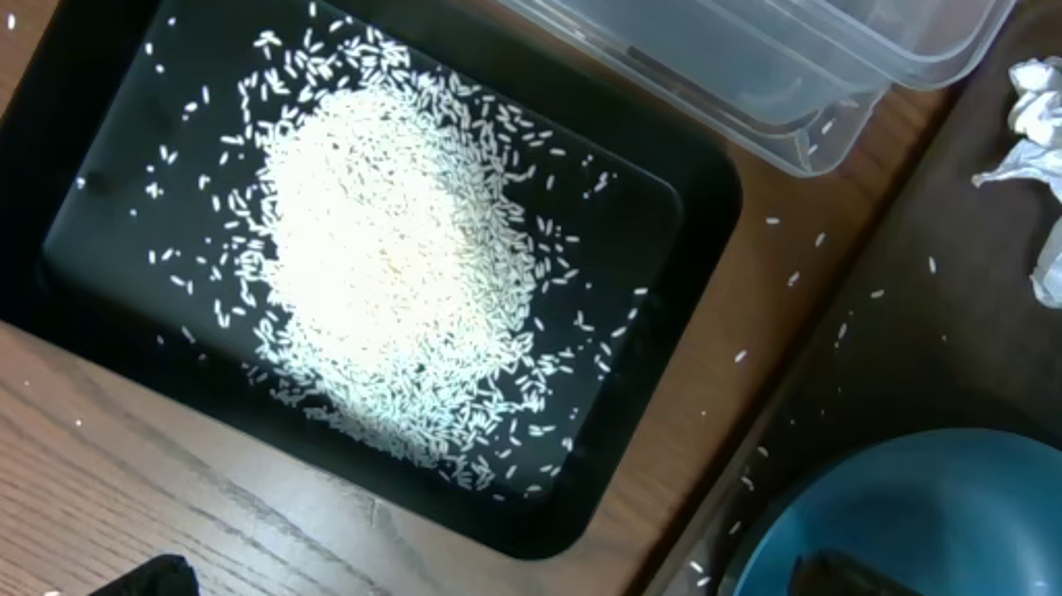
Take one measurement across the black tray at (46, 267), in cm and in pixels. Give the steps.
Real size ≈ 27.8 cm
Edge pixels: (32, 65), (666, 361)
Apparent size = √((666 − 32)² + (361 − 65)²) = 700 px
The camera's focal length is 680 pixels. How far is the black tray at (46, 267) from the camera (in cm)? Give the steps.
Depth = focal length × real size ÷ apparent size = 680 × 27.8 ÷ 700 = 27.0 cm
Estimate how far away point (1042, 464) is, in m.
0.288
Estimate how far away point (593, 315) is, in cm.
30.6
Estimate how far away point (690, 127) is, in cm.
30.7
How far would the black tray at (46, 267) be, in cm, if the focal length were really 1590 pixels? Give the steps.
Depth = focal length × real size ÷ apparent size = 1590 × 27.8 ÷ 700 = 63.1 cm
